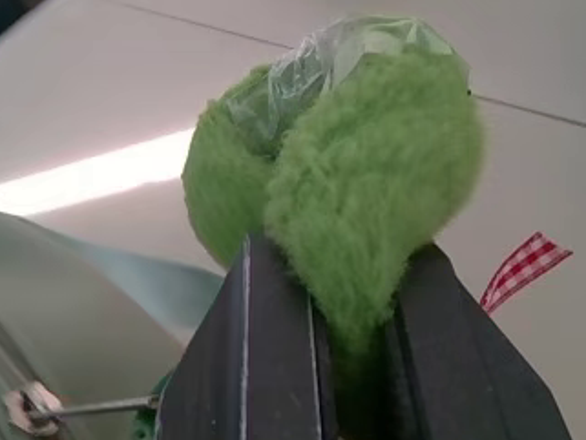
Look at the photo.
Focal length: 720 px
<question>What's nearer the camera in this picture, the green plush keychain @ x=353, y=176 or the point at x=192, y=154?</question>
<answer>It looks like the green plush keychain @ x=353, y=176 is nearer.</answer>
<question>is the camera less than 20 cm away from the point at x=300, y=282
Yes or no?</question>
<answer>Yes</answer>
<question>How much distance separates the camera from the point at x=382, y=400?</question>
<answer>About 6.8 cm from the camera.</answer>
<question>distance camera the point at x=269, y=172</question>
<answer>9.3 cm from the camera.</answer>
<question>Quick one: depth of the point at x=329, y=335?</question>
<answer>6.9 cm.</answer>
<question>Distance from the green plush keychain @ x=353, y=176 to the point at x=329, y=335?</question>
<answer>About 1.6 cm, straight-line.</answer>
